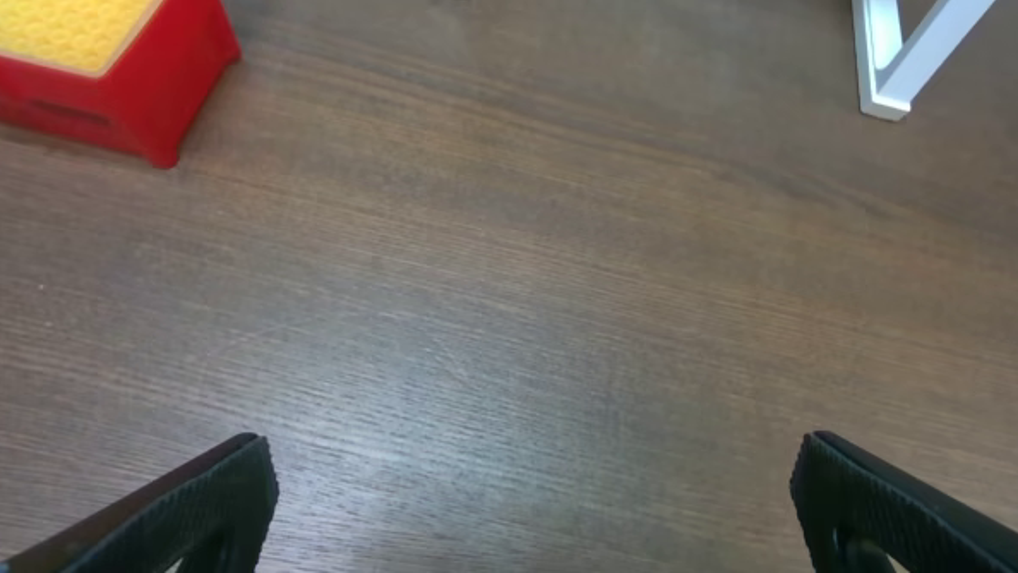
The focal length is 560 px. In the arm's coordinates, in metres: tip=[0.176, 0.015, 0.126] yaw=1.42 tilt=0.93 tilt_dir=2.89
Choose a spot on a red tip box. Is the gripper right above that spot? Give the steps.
Red tip box: pixel (122, 108)
Going straight down, the gripper lands at: (485, 486)
Gap right in the picture ≈ -0.163 m
Gap up in the picture ≈ 0.139 m
Picture right, in the arm's axes = (cos(yaw), sin(yaw)) = (cos(1.42), sin(1.42)) = (0.150, 0.989)
Picture up, in the arm's axes = (-sin(yaw), cos(yaw)) = (-0.989, 0.150)
Move = gap right × picture right + gap up × picture up = -0.163 × (0.150, 0.989) + 0.139 × (-0.989, 0.150) = (-0.162, -0.140) m
Target = tip + move = (0.176, 0.015) + (-0.162, -0.140) = (0.014, -0.125) m
Distance to move = √((-0.162)² + (-0.140)²) = 0.214 m
Lined up (within 0.02 m)? 0.214 ≥ 0.02, so no
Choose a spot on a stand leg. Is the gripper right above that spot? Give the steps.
Stand leg: pixel (897, 66)
Going straight down, the gripper lands at: (485, 486)
Gap right in the picture ≈ 0.231 m
Gap up in the picture ≈ 0.241 m
Picture right, in the arm's axes = (cos(yaw), sin(yaw)) = (cos(1.42), sin(1.42)) = (0.150, 0.989)
Picture up, in the arm's axes = (-sin(yaw), cos(yaw)) = (-0.989, 0.150)
Move = gap right × picture right + gap up × picture up = 0.231 × (0.150, 0.989) + 0.241 × (-0.989, 0.150) = (-0.204, 0.265) m
Target = tip + move = (0.176, 0.015) + (-0.204, 0.265) = (-0.028, 0.280) m
Distance to move = √((-0.204)² + 0.265²) = 0.334 m
Lined up (within 0.02 m)? 0.334 ≥ 0.02, so no
